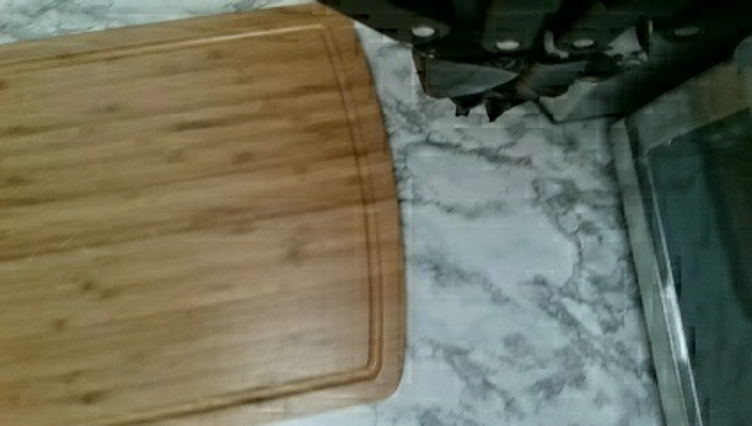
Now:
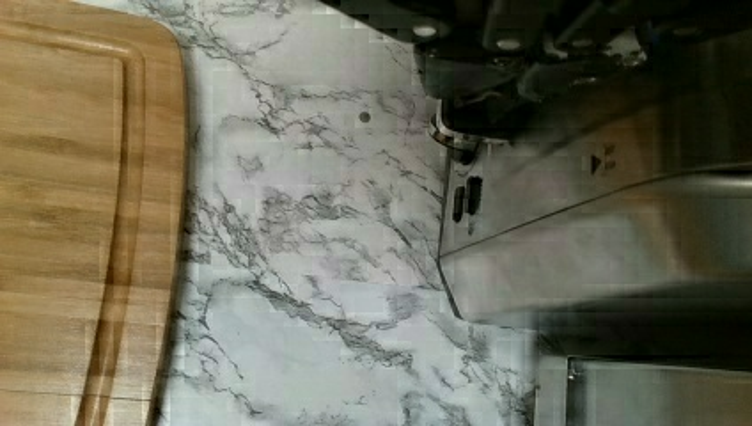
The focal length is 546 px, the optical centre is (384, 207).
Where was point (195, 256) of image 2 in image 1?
[391, 134]
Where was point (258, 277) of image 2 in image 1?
[427, 137]
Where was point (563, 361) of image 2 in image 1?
[622, 122]
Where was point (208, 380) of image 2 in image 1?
[419, 200]
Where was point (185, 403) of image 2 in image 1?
[411, 216]
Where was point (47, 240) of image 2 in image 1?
[318, 141]
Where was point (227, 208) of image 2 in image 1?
[398, 102]
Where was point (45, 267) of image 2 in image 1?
[322, 155]
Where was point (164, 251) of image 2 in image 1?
[377, 131]
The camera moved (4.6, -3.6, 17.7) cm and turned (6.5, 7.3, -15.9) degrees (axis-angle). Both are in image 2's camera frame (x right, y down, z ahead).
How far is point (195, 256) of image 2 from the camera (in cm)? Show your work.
Same point in image 1: (391, 134)
Lens distortion: small
With the camera's turn undone = (391, 134) rotated by (-6.5, -7.3, 15.9) degrees = (333, 191)
Disparity in x = 333 - 195 = 138 px
Pixels from centre = 333 - 384 = -51 px
Depth = (focal length * move right - pixels from centre * move ahead) / disparity = (546 * 4.6 - (-51) * 17.7) / 138 = (2511.6 - (-902.7)) / 138 = 3414.3 / 138 = 24.7 cm
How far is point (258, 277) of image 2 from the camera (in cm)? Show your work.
Same point in image 1: (427, 137)
Lens distortion: small
With the camera's turn undone = (427, 137) rotated by (-6.5, -7.3, 15.9) degrees = (367, 203)
Disparity in x = 367 - 258 = 109 px
Pixels from centre = 367 - 384 = -17 px
Depth = (focal length * move right - pixels from centre * move ahead) / disparity = (546 * 4.6 - (-17) * 17.7) / 109 = (2511.6 - (-300.9)) / 109 = 2812.5 / 109 = 25.8 cm
